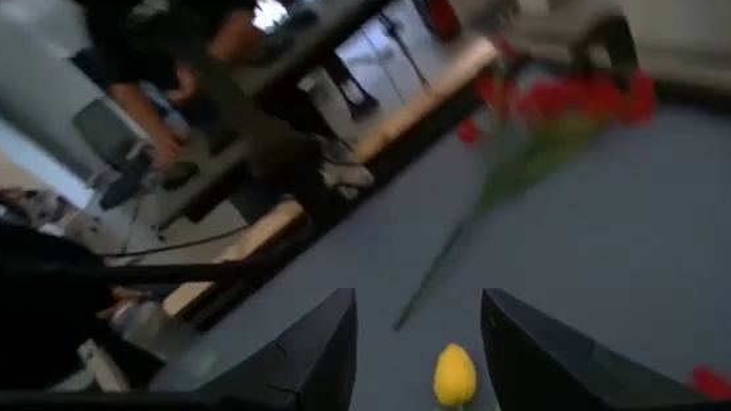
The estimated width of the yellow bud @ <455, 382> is 1.2 inches.
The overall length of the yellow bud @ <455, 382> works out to 1.9 inches.
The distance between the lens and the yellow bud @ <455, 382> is 13.0 inches.
